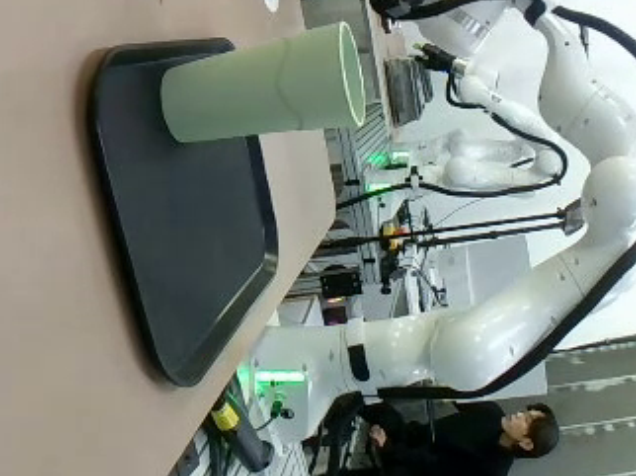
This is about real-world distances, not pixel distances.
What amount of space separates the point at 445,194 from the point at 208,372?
6.573ft

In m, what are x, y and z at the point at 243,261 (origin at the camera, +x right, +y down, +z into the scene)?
(-0.075, 0.024, 0.725)

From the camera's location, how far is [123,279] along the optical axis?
49.7 centimetres

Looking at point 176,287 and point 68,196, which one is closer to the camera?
point 68,196

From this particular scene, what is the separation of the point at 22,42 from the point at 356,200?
2.016 m

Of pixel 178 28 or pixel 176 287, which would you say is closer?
pixel 176 287

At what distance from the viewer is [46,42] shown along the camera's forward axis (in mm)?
429

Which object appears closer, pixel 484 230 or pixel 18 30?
pixel 18 30

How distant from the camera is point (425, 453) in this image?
10.006ft

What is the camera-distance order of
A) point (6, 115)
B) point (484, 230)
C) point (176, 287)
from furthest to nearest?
point (484, 230) → point (176, 287) → point (6, 115)

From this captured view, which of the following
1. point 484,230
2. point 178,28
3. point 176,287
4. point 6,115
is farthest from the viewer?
point 484,230

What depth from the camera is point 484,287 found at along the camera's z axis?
8.346 ft

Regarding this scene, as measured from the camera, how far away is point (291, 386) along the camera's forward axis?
3.489 ft

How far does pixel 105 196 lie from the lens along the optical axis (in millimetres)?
487

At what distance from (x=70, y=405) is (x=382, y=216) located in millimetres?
2244

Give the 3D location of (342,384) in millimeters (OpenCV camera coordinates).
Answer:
(36, 222, 1078)

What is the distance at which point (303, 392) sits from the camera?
107.3cm

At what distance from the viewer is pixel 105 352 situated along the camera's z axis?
45.6 centimetres

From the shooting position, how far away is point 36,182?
1.339 feet

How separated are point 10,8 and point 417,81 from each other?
89.26 inches

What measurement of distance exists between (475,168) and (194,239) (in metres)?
1.964

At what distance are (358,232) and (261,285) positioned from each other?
5.739ft

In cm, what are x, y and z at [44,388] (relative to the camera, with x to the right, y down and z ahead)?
(-15.8, 8.4, 38.6)
